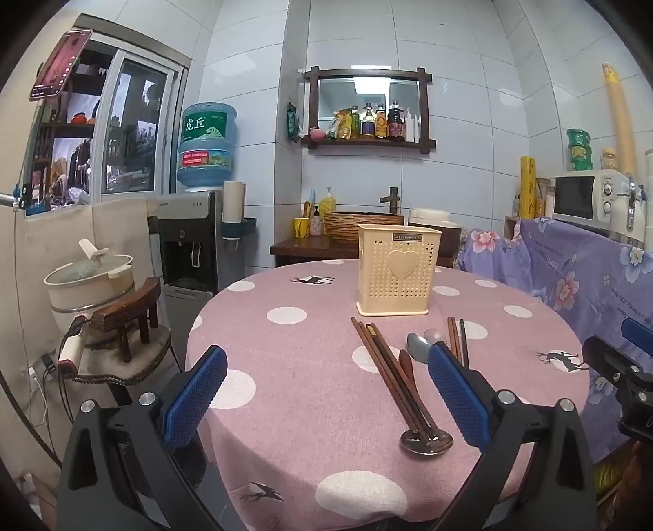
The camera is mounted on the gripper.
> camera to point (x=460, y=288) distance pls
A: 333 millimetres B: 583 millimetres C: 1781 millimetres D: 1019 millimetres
B
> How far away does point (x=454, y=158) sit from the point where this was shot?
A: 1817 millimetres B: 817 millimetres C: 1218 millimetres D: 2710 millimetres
C
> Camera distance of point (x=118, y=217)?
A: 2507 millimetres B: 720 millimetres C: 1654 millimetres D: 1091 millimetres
B
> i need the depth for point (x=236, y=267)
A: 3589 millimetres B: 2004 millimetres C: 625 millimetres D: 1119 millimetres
D
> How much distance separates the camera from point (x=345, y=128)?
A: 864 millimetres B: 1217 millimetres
B
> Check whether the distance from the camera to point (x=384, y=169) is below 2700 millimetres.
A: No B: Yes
B
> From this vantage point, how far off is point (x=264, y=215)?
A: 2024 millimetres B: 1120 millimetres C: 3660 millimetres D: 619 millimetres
B
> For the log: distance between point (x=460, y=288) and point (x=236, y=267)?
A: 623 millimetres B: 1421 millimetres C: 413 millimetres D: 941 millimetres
D
